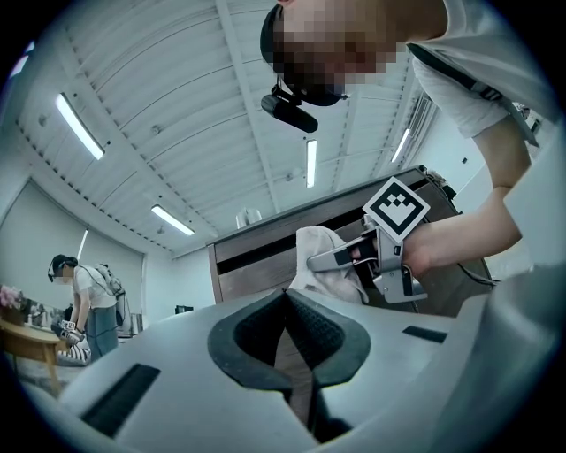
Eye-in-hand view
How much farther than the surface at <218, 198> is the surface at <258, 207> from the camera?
Roughly 81 cm
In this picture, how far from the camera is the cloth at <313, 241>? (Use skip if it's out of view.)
Roughly 23 cm
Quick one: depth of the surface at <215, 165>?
Roughly 226 cm
